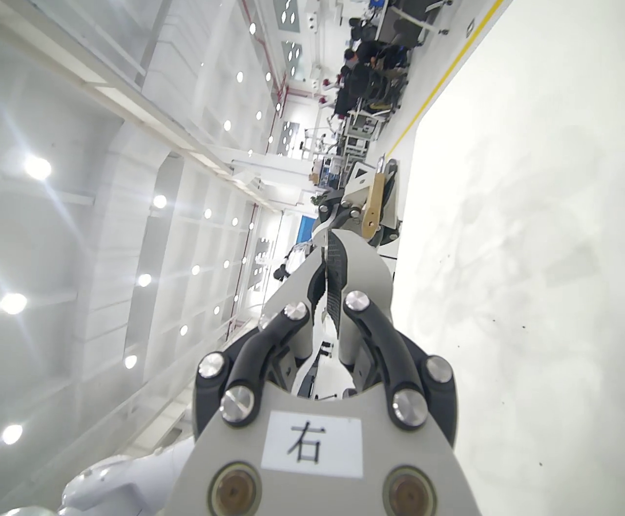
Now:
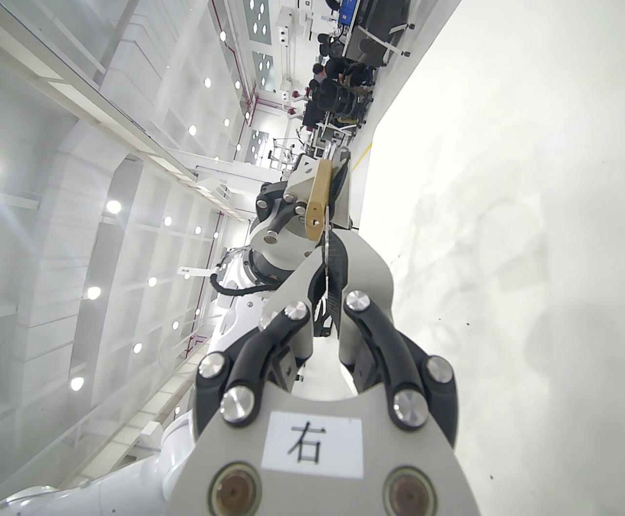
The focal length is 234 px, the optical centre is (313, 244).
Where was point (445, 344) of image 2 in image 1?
[489, 334]
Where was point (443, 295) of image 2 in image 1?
[489, 289]
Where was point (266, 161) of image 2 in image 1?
[298, 151]
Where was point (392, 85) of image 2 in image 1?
[430, 66]
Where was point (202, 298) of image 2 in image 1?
[240, 285]
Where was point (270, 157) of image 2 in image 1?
[302, 148]
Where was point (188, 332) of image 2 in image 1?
[228, 316]
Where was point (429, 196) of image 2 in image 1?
[476, 194]
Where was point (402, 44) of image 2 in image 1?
[438, 21]
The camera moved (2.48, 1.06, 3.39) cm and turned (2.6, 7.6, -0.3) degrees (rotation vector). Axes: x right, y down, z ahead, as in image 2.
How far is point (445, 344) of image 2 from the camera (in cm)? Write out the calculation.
Same point in image 1: (489, 334)
Lens distortion: too large to triangulate
Depth by eye ≈ 21.7 cm
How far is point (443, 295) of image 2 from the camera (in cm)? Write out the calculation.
Same point in image 1: (489, 289)
Lens distortion: small
Without the rotation = (489, 289) rotated by (-2.6, -7.6, 0.3) degrees = (446, 297)
Disparity in x = 446 - 443 = 3 px, too small to triangulate
Depth by eye ≈ 23.3 cm
